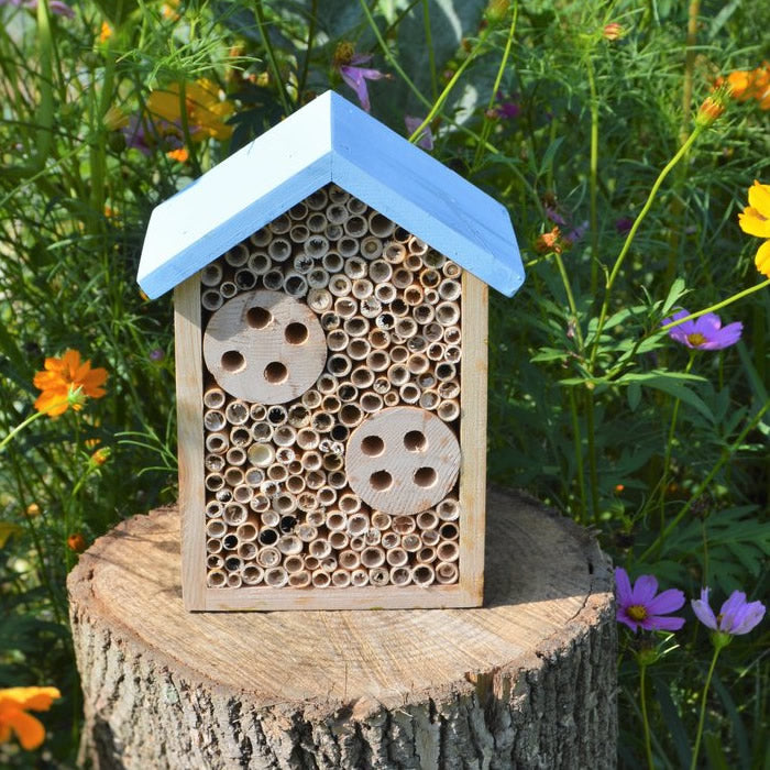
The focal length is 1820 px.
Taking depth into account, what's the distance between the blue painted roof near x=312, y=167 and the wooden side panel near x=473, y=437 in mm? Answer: Approximately 159 millimeters.
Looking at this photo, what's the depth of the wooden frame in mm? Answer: Approximately 930 millimeters.
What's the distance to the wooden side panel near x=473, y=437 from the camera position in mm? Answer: Approximately 906 millimeters.
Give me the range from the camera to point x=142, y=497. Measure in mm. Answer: Approximately 1117 millimeters.
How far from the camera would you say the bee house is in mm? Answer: Approximately 902 millimeters.
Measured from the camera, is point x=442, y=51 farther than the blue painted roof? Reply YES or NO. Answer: YES.
